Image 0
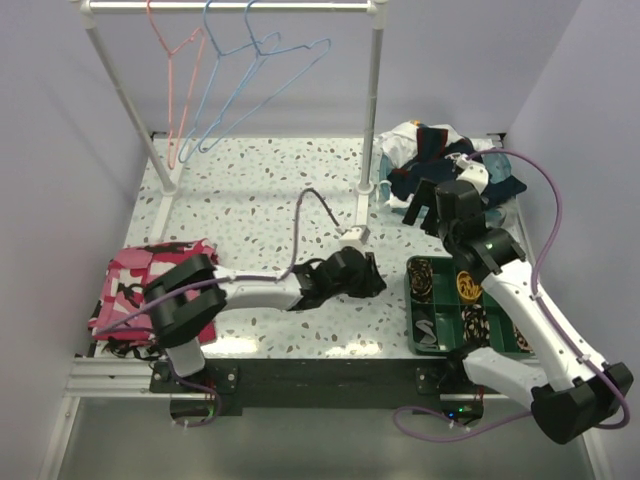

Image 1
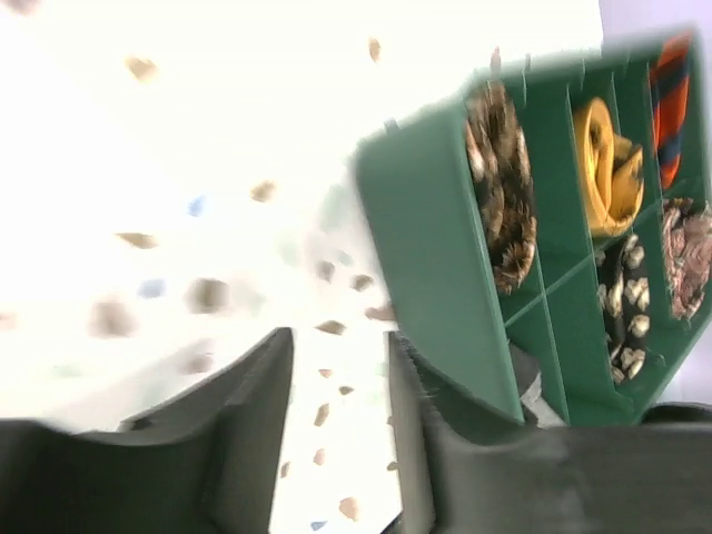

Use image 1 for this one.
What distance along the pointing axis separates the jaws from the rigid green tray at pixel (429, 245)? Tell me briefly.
Approximately 2.5 in.
